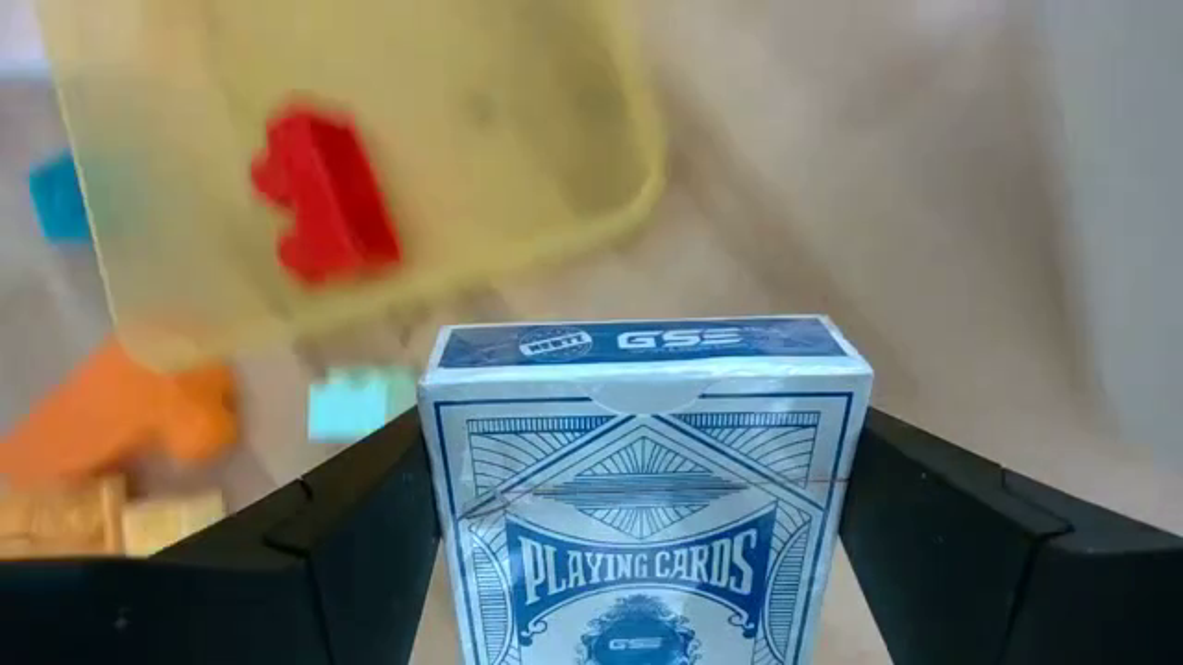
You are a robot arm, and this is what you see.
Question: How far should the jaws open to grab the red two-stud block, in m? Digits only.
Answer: 0.037

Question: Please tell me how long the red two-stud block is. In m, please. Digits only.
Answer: 0.069

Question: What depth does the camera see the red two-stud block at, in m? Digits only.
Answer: 0.231

